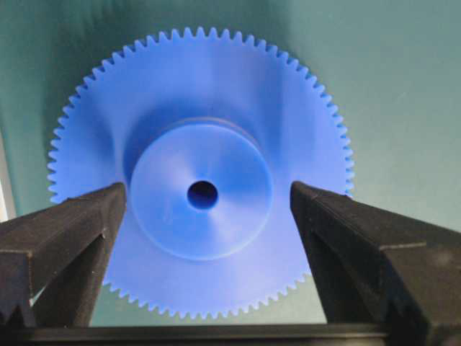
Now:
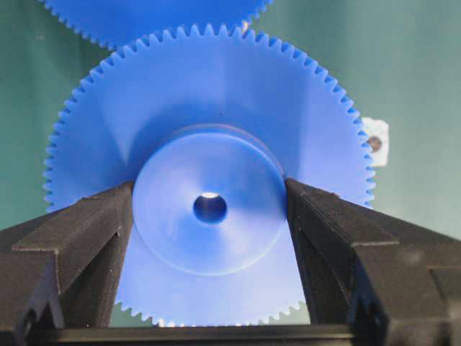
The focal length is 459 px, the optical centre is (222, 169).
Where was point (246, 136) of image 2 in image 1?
moved
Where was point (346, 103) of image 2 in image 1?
moved
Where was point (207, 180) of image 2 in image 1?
moved
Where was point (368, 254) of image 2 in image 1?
on the gripper
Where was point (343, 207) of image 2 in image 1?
on the gripper
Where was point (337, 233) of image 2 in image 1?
on the gripper
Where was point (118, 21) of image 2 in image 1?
out of view
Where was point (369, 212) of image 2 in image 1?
on the gripper
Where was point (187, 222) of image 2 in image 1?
moved
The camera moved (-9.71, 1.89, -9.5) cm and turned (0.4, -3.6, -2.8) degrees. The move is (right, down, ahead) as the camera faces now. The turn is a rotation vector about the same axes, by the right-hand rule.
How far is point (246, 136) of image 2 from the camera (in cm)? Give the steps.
Match in image 1: it moved, so can't triangulate
Estimated depth ≈ 15.8 cm
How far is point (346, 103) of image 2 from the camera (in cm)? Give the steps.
Match in image 1: it moved, so can't triangulate
Estimated depth ≈ 16.0 cm
